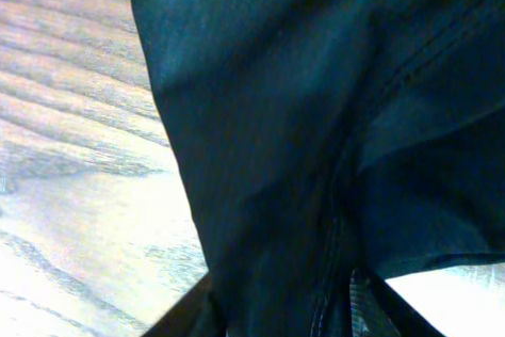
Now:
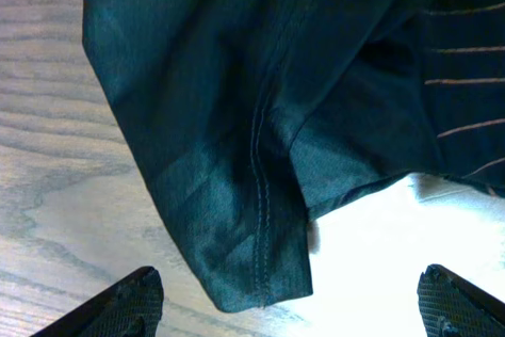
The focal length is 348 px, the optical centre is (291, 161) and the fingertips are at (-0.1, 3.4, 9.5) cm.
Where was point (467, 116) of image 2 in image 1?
out of view
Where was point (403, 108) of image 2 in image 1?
out of view
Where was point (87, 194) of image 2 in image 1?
[81, 192]
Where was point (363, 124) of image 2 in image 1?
[504, 183]
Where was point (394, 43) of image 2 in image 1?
out of view
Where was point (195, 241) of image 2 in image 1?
[251, 306]
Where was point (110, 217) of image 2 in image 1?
[106, 224]
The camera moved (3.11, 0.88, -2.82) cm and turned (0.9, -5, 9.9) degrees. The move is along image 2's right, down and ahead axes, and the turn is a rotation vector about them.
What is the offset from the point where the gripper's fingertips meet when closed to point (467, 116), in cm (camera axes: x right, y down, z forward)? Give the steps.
Match in image 1: out of view, so can't triangulate
Depth ≈ 9.1 cm
Right of the camera = (x - centre x) · depth / focal length = (467 - 291) · 9.1 / 348 = 4.6 cm
Down from the camera = (y - centre y) · depth / focal length = (116 - 161) · 9.1 / 348 = -1.2 cm
From the fingertips = (right, down, depth) - fingertips = (4.6, -1.2, 9.1) - (-0.1, 3.4, 9.5) = (4.7, -4.6, -0.4) cm
Would closing now pinch that exact spot? no
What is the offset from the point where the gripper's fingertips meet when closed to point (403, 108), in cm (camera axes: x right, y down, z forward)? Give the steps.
Match in image 1: out of view, so can't triangulate
Depth ≈ 8.8 cm
Right of the camera = (x - centre x) · depth / focal length = (403 - 291) · 8.8 / 348 = 2.8 cm
Down from the camera = (y - centre y) · depth / focal length = (108 - 161) · 8.8 / 348 = -1.3 cm
From the fingertips = (right, down, depth) - fingertips = (2.8, -1.3, 8.8) - (-0.1, 3.4, 9.5) = (2.9, -4.7, -0.7) cm
Would closing now pinch that exact spot? no
